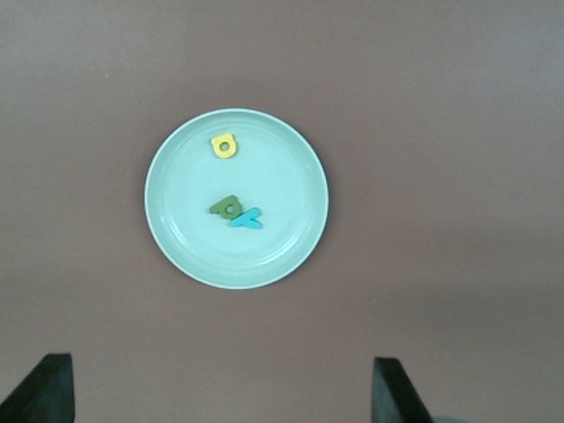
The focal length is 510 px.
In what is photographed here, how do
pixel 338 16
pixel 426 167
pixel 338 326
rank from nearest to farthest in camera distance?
pixel 338 16 < pixel 426 167 < pixel 338 326

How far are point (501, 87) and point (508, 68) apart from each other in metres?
0.020

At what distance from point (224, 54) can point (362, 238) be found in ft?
0.839

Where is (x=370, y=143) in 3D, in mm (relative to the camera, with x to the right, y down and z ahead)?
(97, -75, 562)

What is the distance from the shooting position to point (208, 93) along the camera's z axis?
54.8 centimetres

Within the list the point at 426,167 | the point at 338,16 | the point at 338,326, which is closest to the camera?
the point at 338,16

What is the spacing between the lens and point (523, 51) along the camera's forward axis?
544mm

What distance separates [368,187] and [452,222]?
0.104 meters

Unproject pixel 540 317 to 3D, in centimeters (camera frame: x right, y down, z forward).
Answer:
(30.0, 12.2, 60.6)

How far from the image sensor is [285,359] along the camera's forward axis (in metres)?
0.614

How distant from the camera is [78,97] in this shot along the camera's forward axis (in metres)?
0.547

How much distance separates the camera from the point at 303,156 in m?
0.548

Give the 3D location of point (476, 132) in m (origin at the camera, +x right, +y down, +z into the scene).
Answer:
(0.213, -0.088, 0.561)

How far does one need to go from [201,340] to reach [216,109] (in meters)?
0.272

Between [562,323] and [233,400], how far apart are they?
39.6 cm

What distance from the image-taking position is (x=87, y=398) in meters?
0.623

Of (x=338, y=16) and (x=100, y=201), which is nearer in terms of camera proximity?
(x=338, y=16)

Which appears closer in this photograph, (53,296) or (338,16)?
(338,16)

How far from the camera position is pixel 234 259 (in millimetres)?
582

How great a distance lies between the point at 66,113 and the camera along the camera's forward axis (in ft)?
1.807

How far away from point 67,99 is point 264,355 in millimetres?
372

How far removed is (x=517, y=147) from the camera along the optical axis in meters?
0.565
